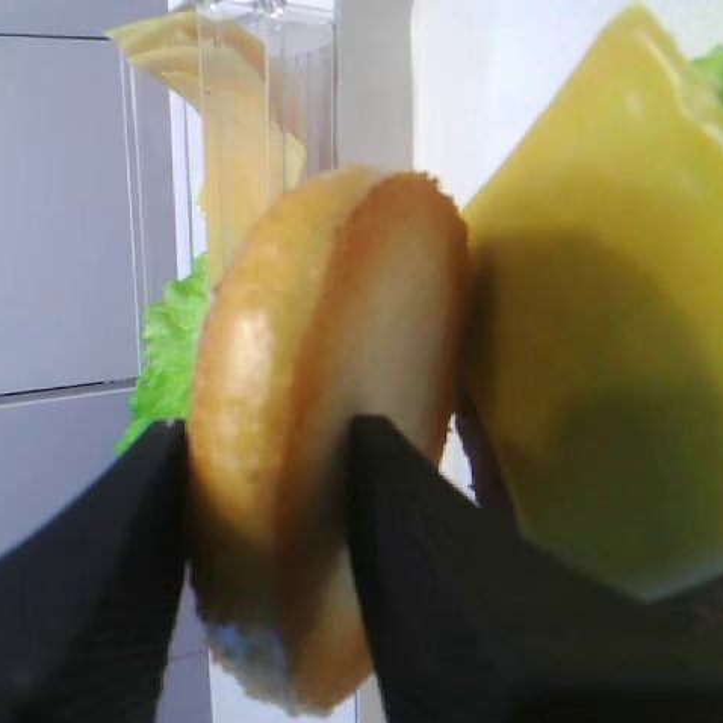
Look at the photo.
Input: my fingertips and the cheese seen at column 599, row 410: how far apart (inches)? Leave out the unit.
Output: 2.3
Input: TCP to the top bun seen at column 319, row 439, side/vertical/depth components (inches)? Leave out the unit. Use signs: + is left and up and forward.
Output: -0.3, 0.6, -0.3
